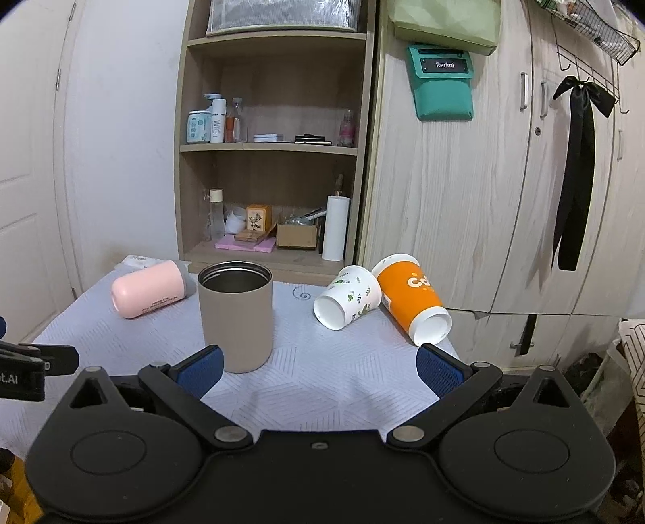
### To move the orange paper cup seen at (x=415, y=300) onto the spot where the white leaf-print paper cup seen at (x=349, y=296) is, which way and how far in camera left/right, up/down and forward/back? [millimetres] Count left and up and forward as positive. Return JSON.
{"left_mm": 88, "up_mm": 6, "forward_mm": 6}

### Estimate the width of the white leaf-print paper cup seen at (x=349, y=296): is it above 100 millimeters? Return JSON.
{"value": false}

